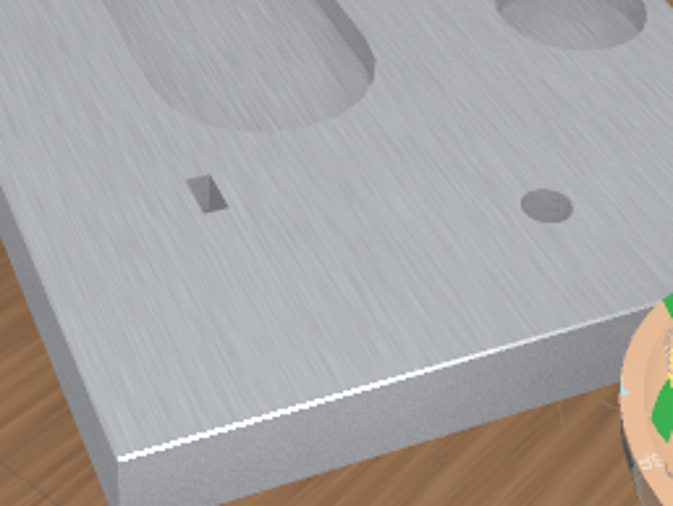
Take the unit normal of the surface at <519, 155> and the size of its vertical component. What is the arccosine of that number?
about 0 degrees
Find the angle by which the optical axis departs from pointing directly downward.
about 48 degrees
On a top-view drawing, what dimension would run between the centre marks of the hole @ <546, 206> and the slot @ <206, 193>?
about 3 inches
